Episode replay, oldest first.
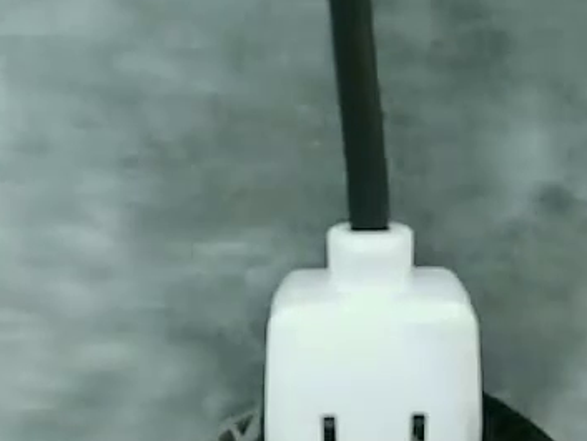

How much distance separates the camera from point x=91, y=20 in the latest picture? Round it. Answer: 0.11 metres
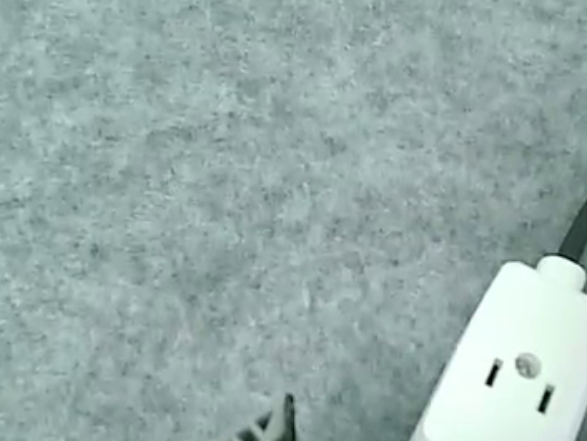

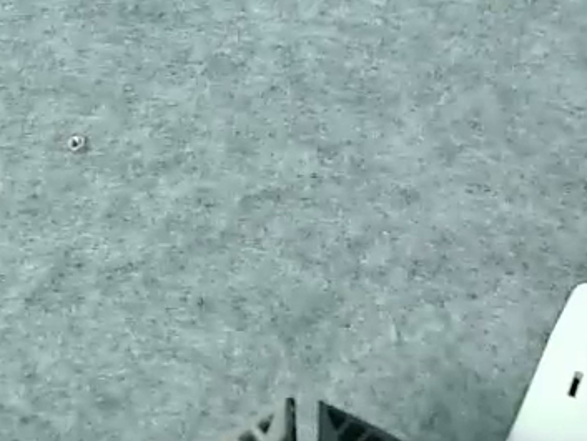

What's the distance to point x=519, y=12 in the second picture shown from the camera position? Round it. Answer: 0.21 metres
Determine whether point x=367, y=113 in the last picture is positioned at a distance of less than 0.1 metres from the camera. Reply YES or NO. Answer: NO
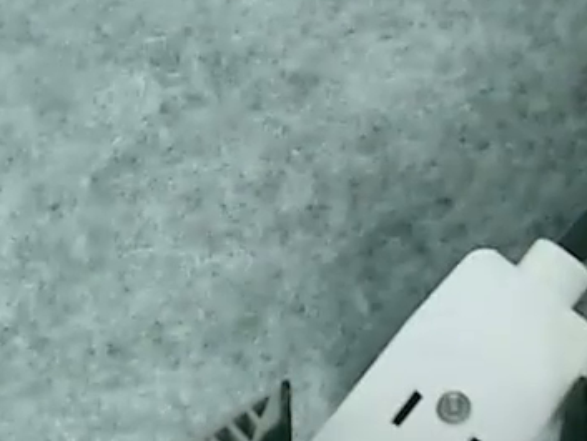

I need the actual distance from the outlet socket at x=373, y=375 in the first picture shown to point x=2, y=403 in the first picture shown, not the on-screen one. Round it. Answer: 0.06 metres
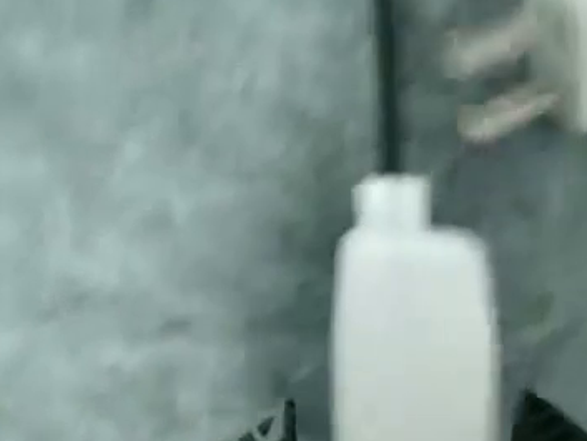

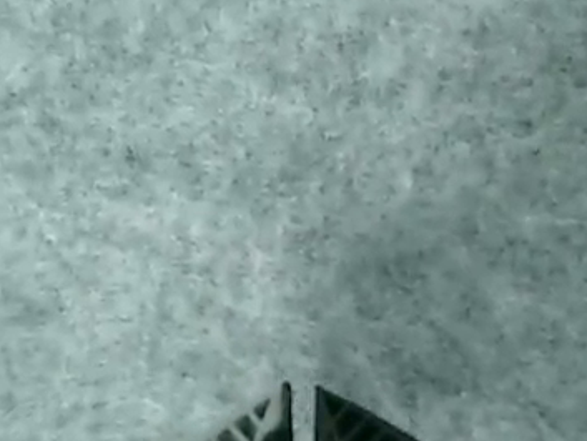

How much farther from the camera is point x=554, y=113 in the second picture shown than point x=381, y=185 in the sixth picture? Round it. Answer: 0.06 metres
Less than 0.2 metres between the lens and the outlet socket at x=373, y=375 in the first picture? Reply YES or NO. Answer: YES
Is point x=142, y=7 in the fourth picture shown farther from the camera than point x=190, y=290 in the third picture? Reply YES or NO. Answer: NO
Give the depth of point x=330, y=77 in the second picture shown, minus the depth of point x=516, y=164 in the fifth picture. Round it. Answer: 0.09 metres
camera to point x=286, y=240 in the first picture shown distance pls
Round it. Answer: 0.11 metres
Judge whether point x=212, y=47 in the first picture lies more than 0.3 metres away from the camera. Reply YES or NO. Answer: NO
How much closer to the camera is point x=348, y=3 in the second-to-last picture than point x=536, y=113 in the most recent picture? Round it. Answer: 0.02 metres
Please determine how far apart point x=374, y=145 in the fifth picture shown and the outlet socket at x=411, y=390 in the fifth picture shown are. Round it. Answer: 0.04 metres
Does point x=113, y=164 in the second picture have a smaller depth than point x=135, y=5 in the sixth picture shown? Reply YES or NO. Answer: NO
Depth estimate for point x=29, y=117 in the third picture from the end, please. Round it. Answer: 0.16 metres
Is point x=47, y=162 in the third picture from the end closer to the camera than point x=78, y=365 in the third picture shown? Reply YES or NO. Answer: YES
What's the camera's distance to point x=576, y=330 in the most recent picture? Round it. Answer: 0.13 metres
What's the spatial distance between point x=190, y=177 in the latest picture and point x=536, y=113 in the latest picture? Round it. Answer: 0.06 metres
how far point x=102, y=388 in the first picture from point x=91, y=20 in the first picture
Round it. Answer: 0.05 metres
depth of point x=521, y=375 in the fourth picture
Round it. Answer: 0.12 metres
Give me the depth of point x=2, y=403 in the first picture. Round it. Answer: 0.12 metres
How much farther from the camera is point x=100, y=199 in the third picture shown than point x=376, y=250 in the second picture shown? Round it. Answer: 0.04 metres
